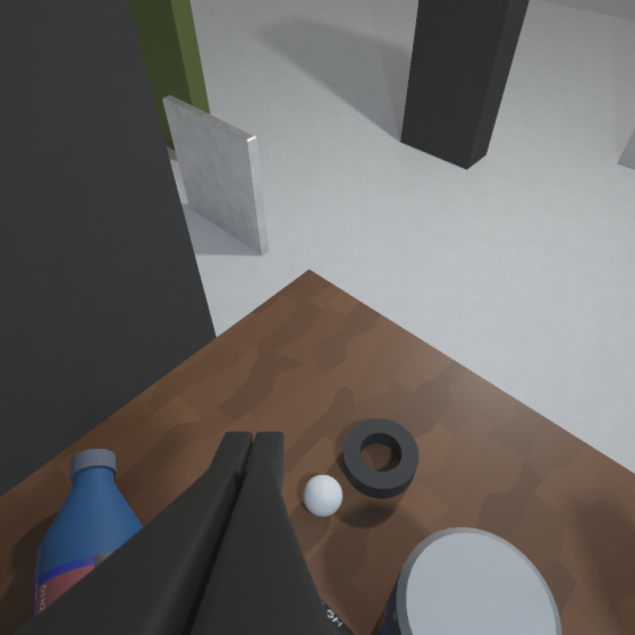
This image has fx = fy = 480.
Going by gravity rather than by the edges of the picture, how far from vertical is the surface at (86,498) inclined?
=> about 63 degrees
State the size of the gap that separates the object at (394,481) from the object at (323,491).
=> about 0.012 meters
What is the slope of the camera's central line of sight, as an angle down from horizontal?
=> about 49 degrees
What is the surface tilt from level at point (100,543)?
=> about 26 degrees
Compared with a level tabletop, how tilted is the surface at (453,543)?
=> about 0 degrees
